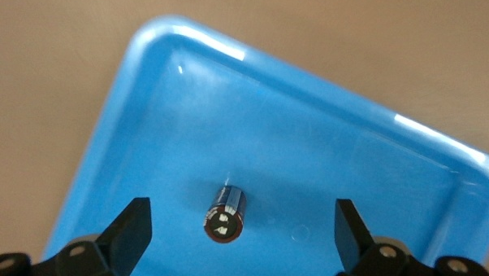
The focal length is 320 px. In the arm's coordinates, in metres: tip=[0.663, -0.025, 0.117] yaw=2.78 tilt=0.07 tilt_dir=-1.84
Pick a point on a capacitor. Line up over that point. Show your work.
Capacitor: pixel (225, 212)
Spot straight below the gripper: (251, 166)
Gap right in the picture ≈ -0.017 m
Gap up in the picture ≈ -0.022 m
Picture right, in the arm's axes = (cos(yaw), sin(yaw)) = (cos(2.78), sin(2.78)) = (-0.935, 0.354)
Picture up, in the arm's axes = (-sin(yaw), cos(yaw)) = (-0.354, -0.935)
Move = gap right × picture right + gap up × picture up = -0.017 × (-0.935, 0.354) + (-0.022) × (-0.354, -0.935) = (0.024, 0.015) m
Goal = tip + move = (0.663, -0.025) + (0.024, 0.015) = (0.687, -0.010) m
Length of the move = √(0.024² + 0.015²) = 0.028 m
Lined up before moving (within 0.02 m)? 0.028 ≥ 0.02, so no
